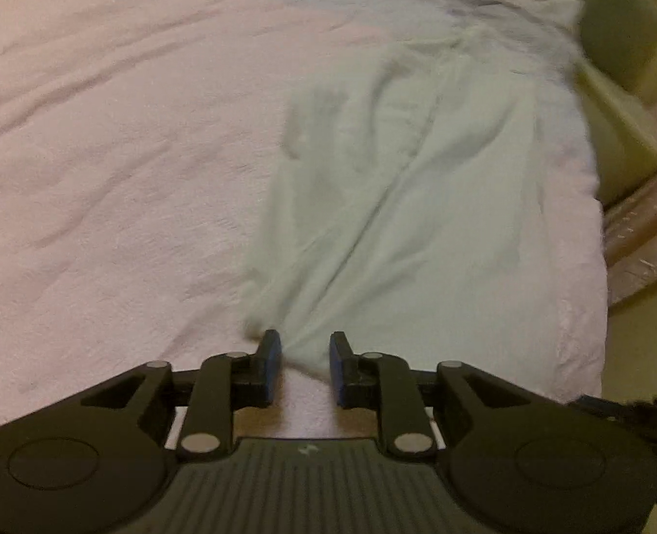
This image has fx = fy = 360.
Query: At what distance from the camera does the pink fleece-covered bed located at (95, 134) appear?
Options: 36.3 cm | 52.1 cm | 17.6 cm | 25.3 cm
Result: 17.6 cm
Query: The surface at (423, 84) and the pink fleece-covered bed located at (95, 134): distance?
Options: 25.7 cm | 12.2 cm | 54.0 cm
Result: 25.7 cm
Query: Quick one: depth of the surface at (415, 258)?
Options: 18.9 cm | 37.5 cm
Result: 18.9 cm
